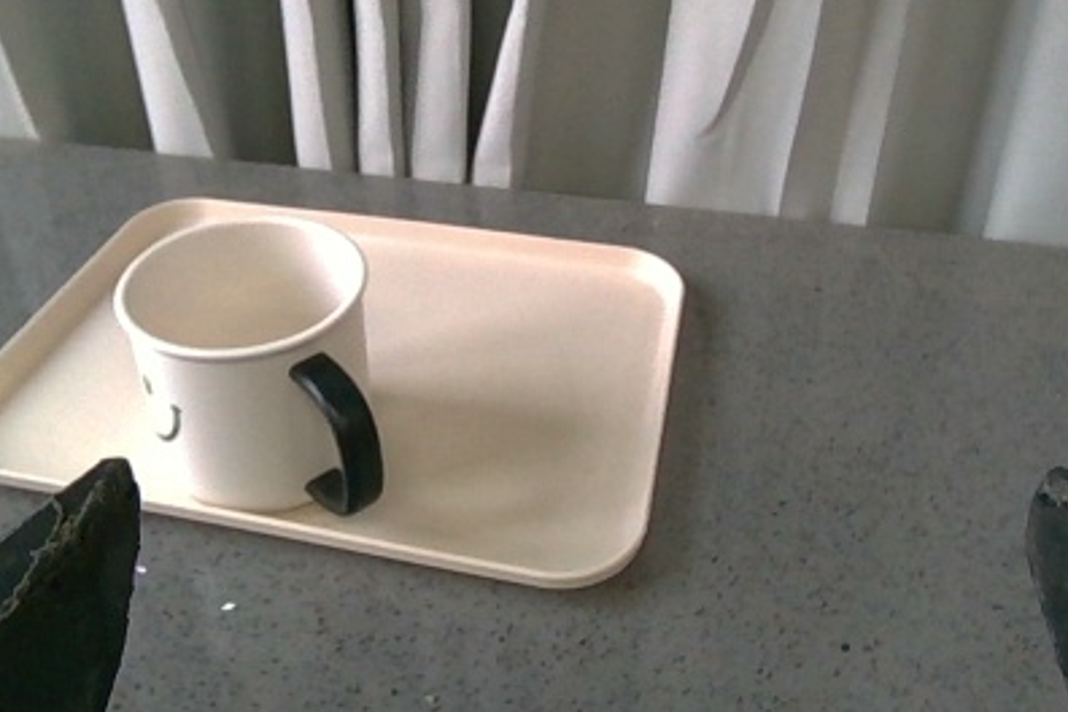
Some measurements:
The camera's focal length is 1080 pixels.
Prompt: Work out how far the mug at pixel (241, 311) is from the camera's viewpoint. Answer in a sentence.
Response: The estimated depth of the mug at pixel (241, 311) from the camera is 468 millimeters.

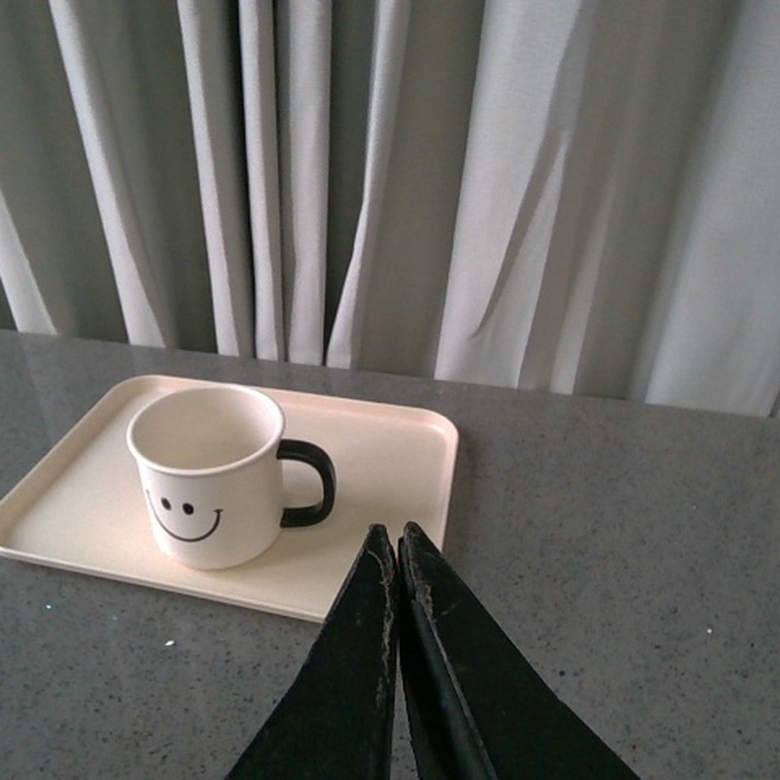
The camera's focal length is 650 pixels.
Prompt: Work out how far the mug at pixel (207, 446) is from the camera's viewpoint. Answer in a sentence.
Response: The estimated depth of the mug at pixel (207, 446) from the camera is 450 millimeters.

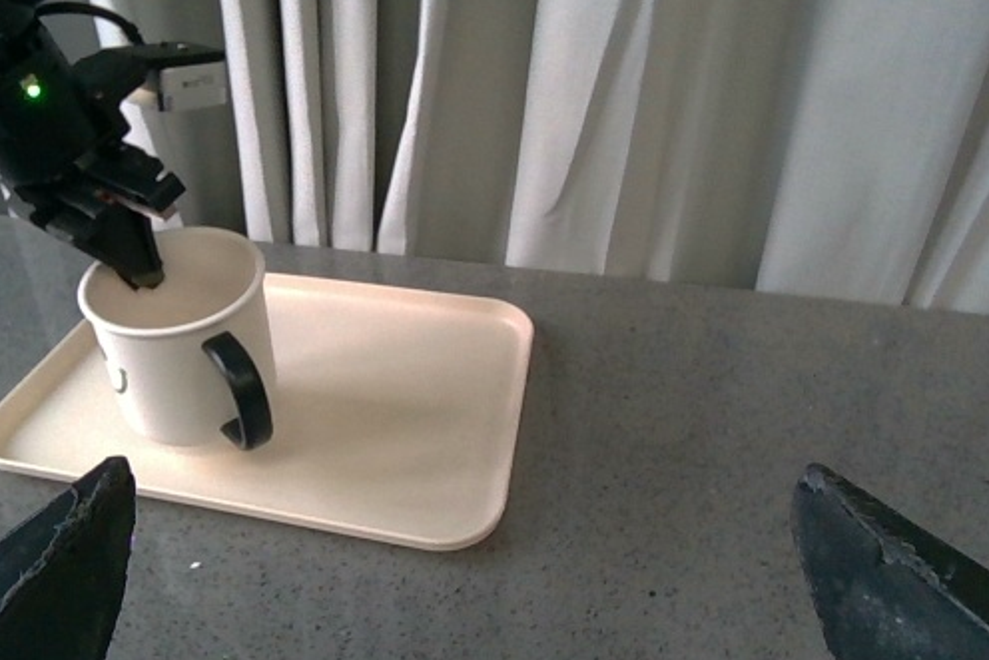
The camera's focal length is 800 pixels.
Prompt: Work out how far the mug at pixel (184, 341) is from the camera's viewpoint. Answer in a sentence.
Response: The estimated depth of the mug at pixel (184, 341) from the camera is 383 millimeters.

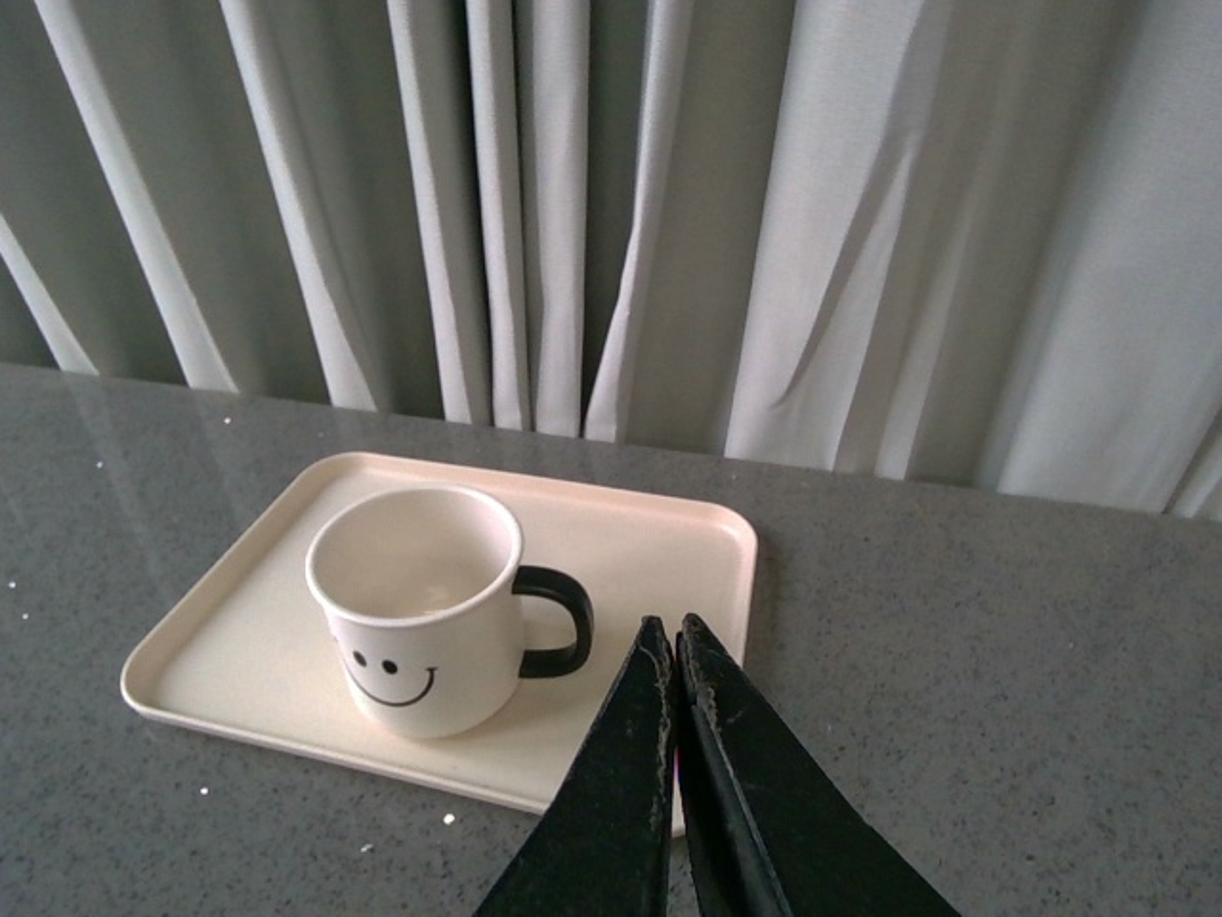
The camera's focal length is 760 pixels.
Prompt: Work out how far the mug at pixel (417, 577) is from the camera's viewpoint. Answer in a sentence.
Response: The estimated depth of the mug at pixel (417, 577) from the camera is 397 millimeters.

